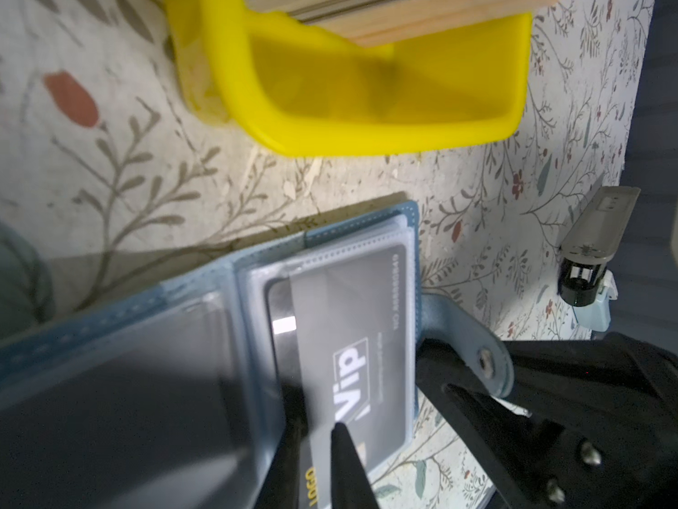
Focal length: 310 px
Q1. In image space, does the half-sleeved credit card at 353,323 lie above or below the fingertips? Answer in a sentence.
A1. In the picture, the half-sleeved credit card at 353,323 is above the fingertips.

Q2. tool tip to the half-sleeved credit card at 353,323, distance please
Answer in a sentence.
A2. It's 0.036 meters.

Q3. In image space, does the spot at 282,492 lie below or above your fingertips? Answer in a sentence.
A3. In the photo, the spot at 282,492 is below the fingertips.

